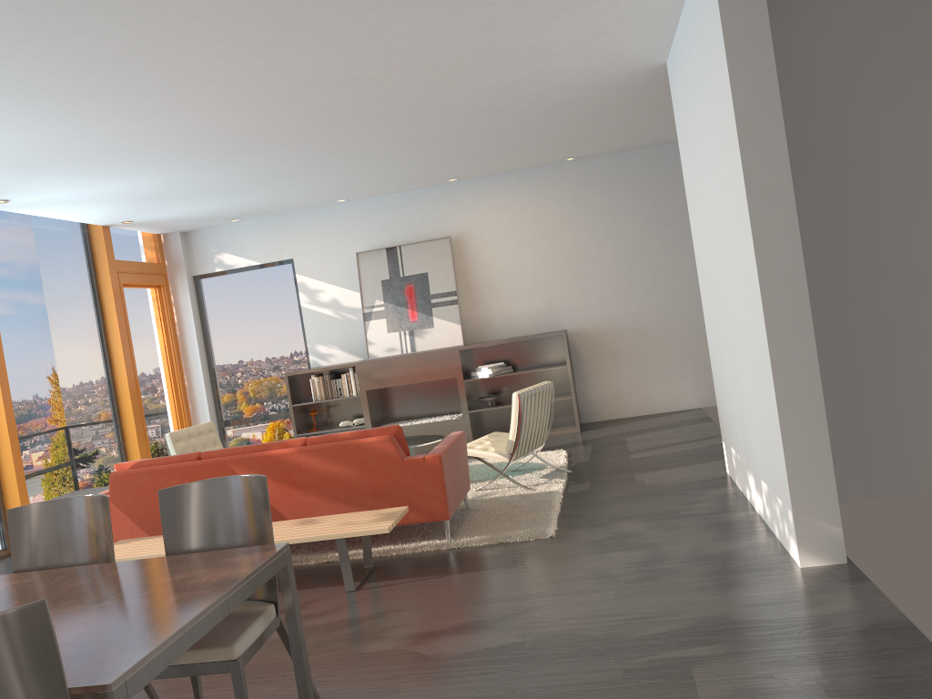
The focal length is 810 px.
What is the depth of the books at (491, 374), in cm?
947.9
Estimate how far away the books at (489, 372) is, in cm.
947.8
